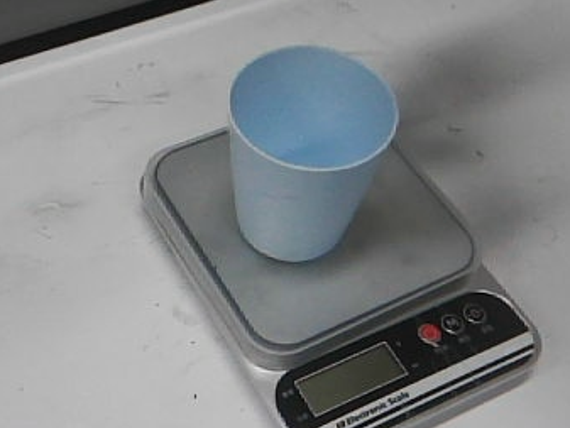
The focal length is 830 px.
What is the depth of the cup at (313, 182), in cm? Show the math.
Physical span ≈ 9.9 cm
Edges: (313, 46), (313, 257)
Span in pixels = 257 - 46 = 211 px
Depth = focal length * physical span / span in pixels = 830 * 9.9 / 211 = 38.9 cm
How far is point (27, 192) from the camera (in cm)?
48.8
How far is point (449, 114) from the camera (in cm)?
54.3
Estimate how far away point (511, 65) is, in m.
0.572
